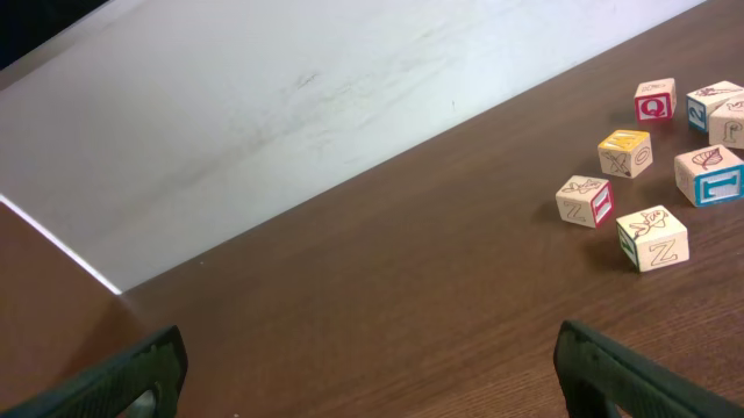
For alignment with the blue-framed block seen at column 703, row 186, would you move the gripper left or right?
Right!
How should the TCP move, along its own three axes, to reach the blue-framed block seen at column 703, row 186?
0.243 m right, 0.032 m down, 0.184 m forward
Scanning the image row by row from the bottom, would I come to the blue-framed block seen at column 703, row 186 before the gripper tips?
No
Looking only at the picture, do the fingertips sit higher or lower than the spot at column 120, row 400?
Higher
